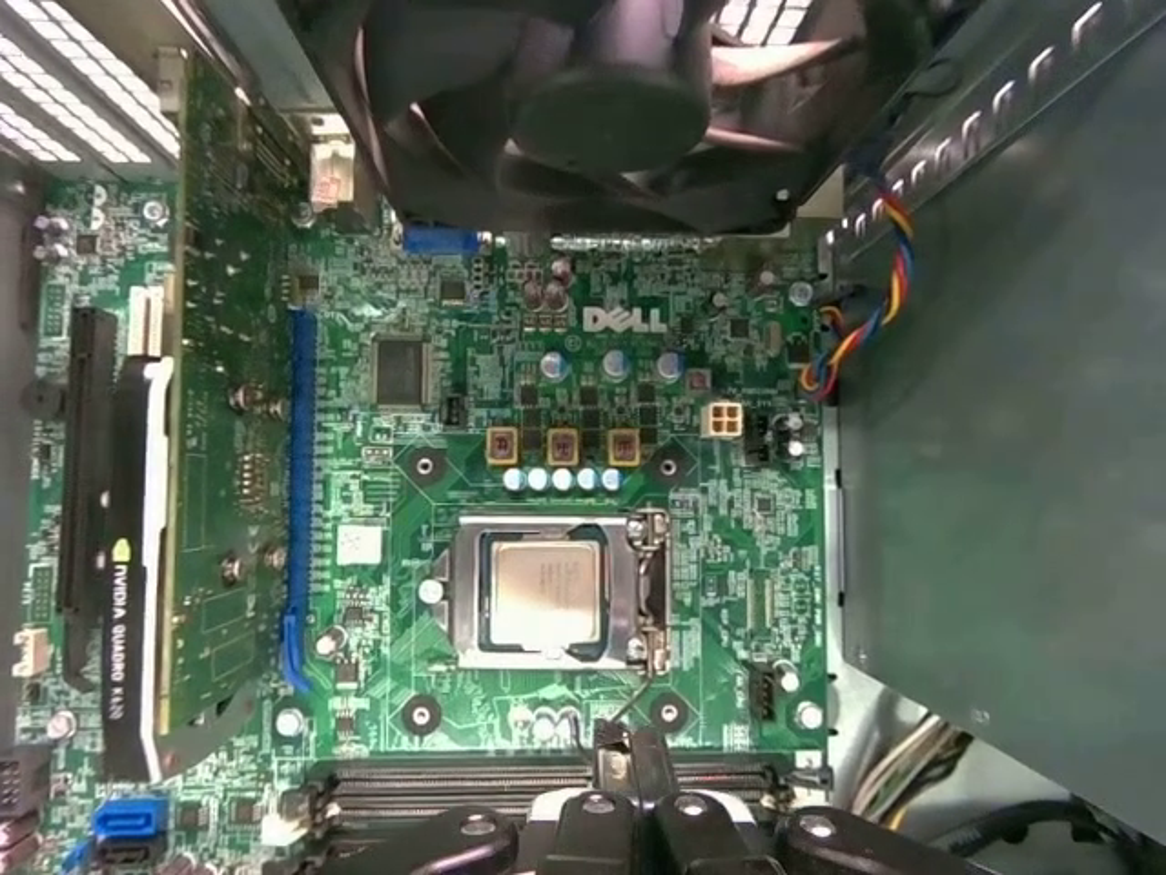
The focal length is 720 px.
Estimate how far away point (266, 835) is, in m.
0.19
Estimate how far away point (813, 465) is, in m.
0.23
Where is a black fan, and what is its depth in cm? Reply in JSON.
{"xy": [602, 92], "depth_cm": 11.9}
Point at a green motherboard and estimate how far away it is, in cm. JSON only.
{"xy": [365, 549], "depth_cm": 21.8}
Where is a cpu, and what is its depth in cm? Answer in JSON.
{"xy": [547, 595], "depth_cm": 21.5}
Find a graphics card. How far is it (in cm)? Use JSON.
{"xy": [126, 529], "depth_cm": 14.9}
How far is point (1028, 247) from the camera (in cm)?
14.2
